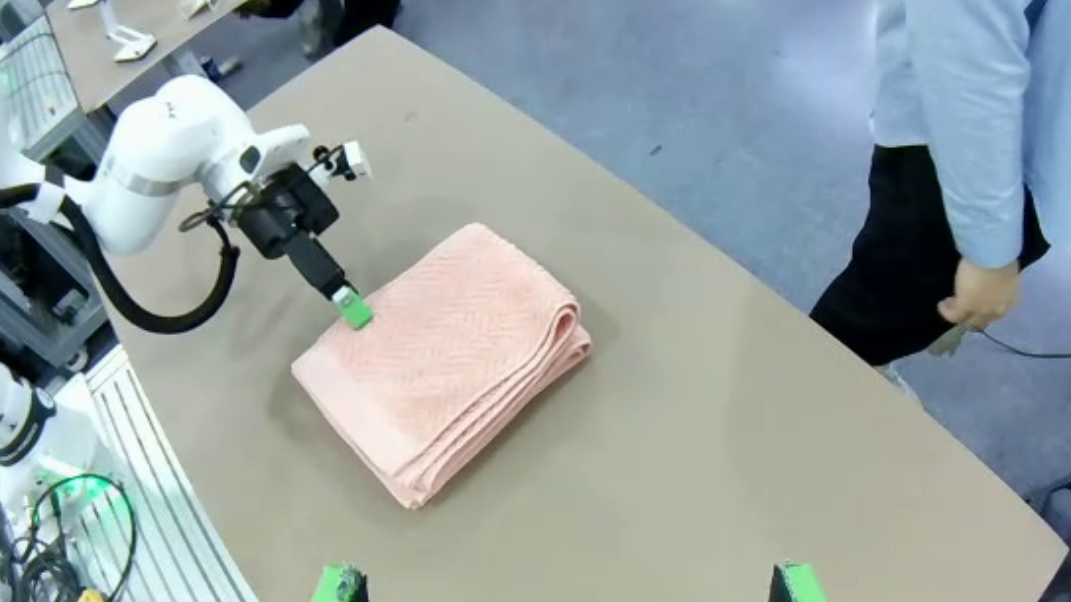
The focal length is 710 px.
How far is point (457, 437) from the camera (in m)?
0.63
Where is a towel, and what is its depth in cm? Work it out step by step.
Position in the image: (475, 329)
Edges: (349, 441), (540, 268)
Size in the image = sqrt((540 - 349)**2 + (441 - 268)**2) = 258 px
Real size ~ 24.6 cm
Depth = focal length * real size / size in the image = 710 * 24.6 / 258 = 67.7 cm
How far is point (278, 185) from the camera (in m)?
0.66
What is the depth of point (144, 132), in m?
0.56
